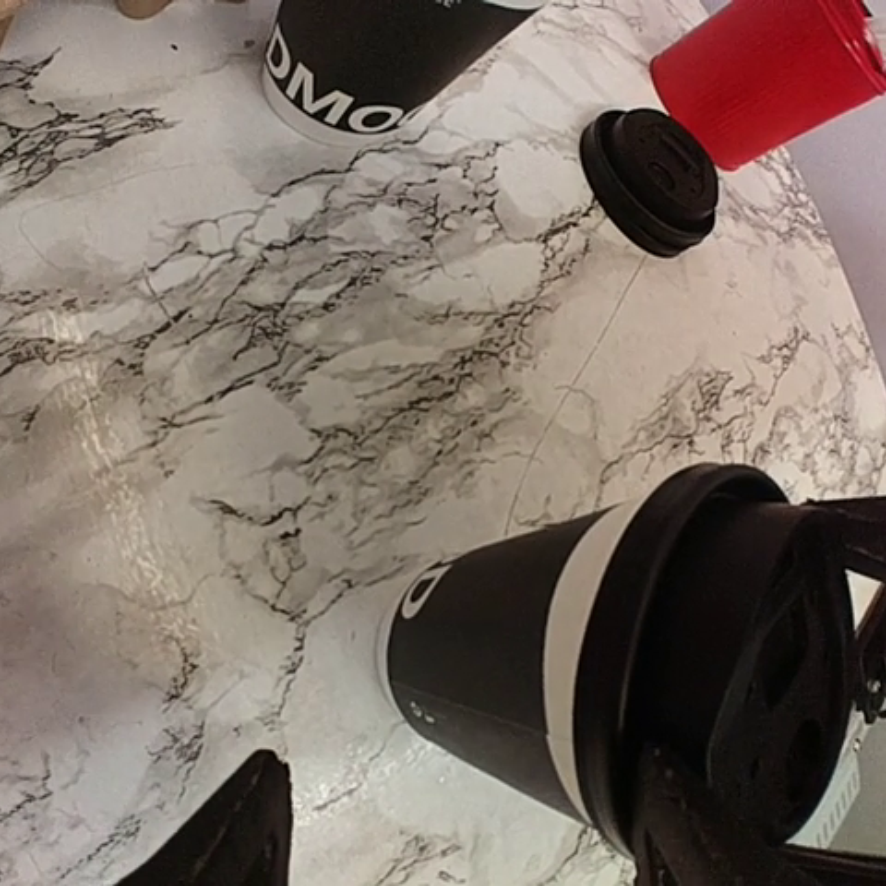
If this image were spun half a turn, would the gripper appear left of the black lid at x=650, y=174?
Options: no | yes
=> no
Using a depth slice that isolates whichever of the cup and the black lid is nearer, would the slice exclude the black lid?
Options: yes | no
=> yes
If you traced a finger across the picture starting from its left side, would it hit the black lid after the cup?
Options: yes | no
=> yes
If pixel size alone were used to judge real size, would that method overestimate or underestimate the black lid relative to the cup?
Options: underestimate | overestimate
=> underestimate
